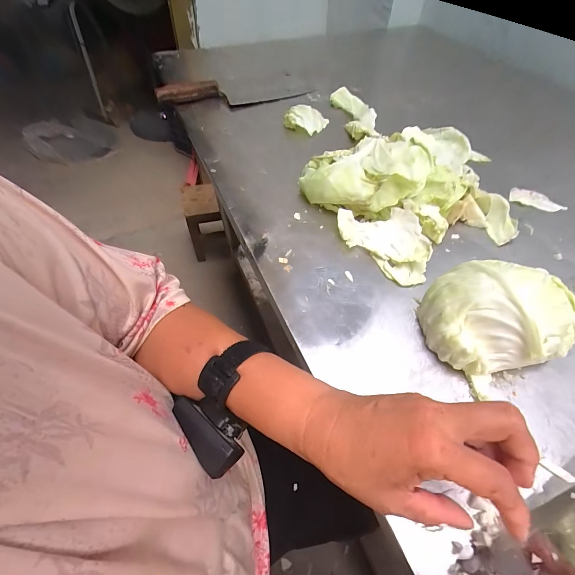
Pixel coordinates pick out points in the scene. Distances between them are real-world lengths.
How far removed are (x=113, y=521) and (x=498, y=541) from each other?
0.243 m

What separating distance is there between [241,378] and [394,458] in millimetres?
122

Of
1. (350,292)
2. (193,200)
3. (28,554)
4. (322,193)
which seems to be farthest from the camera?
(193,200)

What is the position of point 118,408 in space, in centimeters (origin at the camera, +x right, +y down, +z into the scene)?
(-11.5, 8.2, 20.3)

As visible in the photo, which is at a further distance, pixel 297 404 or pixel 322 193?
pixel 322 193

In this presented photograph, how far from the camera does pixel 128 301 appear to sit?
261 mm

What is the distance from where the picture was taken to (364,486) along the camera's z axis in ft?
0.596

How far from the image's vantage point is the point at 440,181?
0.403m

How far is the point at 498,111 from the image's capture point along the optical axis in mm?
771

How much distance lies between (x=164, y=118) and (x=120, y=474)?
2408mm

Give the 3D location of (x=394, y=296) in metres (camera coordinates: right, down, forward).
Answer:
(0.117, 0.010, 0.323)

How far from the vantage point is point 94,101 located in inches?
86.86

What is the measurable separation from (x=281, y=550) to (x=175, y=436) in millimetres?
307

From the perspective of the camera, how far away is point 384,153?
1.305ft

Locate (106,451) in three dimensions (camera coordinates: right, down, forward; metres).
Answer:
(-0.111, 0.101, 0.182)

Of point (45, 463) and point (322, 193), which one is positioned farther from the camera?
point (322, 193)

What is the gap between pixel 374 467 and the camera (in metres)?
0.176

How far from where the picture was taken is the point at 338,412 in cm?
20.7

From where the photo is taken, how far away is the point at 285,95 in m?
0.644

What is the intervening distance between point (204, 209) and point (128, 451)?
1.119m

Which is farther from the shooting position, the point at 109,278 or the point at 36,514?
the point at 109,278

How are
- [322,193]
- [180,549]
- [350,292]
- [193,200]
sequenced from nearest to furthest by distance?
1. [180,549]
2. [350,292]
3. [322,193]
4. [193,200]

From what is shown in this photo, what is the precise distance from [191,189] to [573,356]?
1.288 meters
